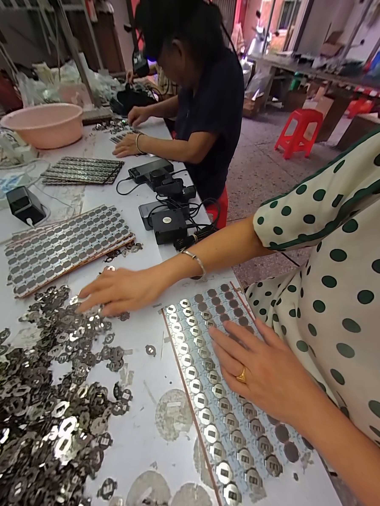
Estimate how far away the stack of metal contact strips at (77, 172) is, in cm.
63.3
